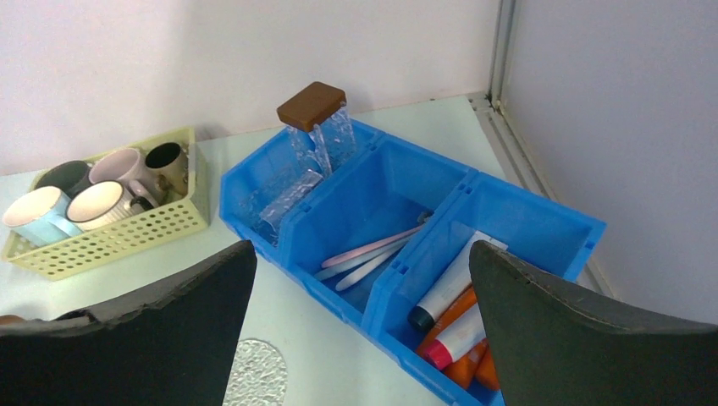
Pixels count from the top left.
Prompt: What is the lateral distance, with direction, from the gripper tips to the blue bin at (x=397, y=181)? (Unit: cm)
Response: 5.7 to the right

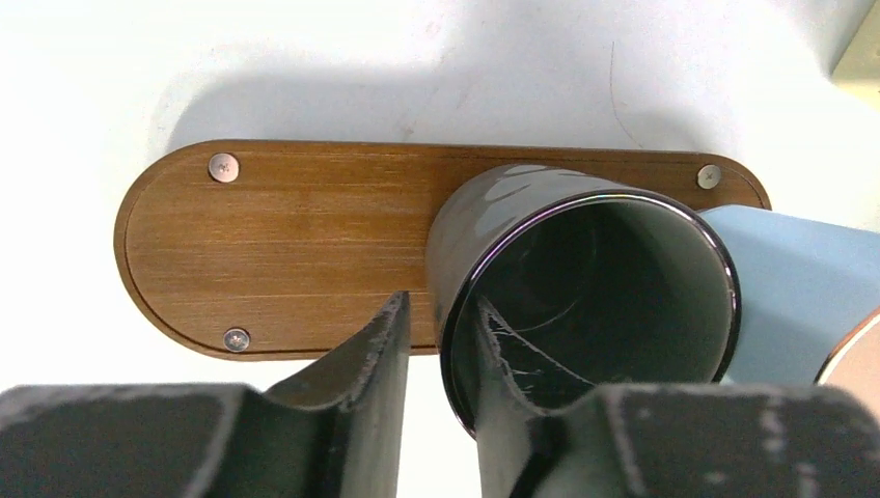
Prompt: What is the lateral distance, with direction, from the gripper tips to the wooden tray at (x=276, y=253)? (Unit: cm)
Response: 7.1 to the left

